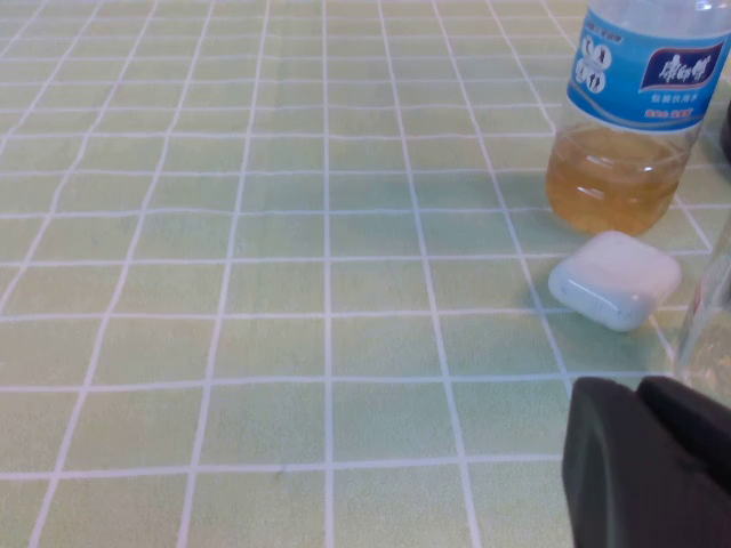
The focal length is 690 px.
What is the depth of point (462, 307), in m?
0.314
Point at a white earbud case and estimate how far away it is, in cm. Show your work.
Pixel: (616, 277)
Edge pixels: (570, 257), (661, 302)
Apparent size = √((661 − 570)² + (302 − 257)²) = 102 px
Real size ≈ 4.2 cm
Distance from the camera = focal length × real size / apparent size = 690 × 4.2 / 102 = 28.4 cm
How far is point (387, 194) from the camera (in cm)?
38.2
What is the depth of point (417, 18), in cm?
57.5
